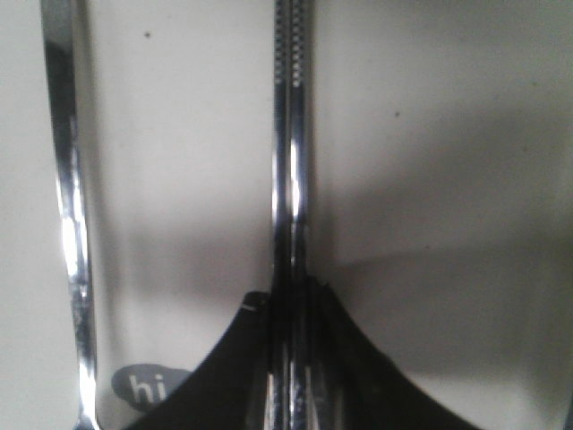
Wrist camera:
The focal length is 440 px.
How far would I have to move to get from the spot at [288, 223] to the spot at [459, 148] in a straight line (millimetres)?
about 47 millimetres
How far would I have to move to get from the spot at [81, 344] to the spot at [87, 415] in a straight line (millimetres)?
about 23 millimetres
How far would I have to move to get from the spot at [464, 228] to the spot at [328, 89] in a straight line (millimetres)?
about 50 millimetres
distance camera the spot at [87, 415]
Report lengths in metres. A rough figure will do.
about 0.14 metres
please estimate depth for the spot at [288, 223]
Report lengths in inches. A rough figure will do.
about 5 inches
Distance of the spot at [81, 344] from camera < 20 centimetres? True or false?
true
